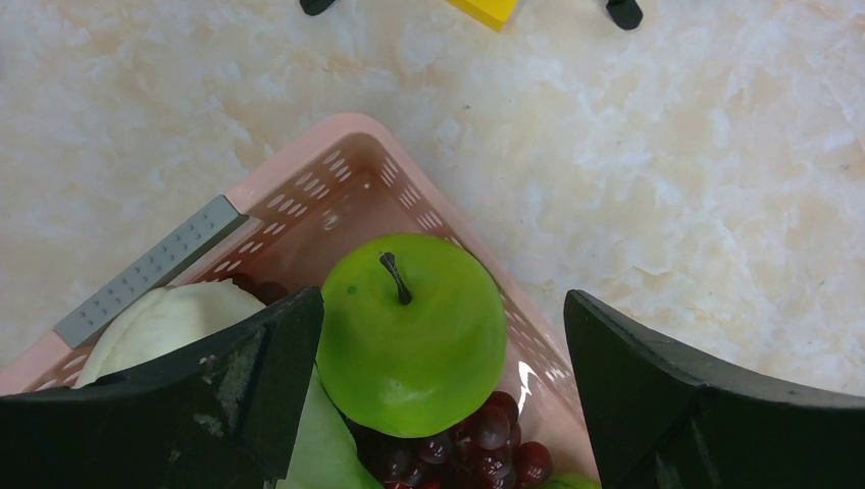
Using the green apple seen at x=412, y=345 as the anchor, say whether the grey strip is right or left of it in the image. Left
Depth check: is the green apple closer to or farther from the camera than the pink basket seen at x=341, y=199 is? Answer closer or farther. Closer
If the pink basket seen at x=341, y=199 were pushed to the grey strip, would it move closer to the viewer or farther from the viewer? Closer
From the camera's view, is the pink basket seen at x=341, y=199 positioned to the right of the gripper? Nope
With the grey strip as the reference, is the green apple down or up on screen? Down
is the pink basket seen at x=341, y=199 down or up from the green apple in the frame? Up
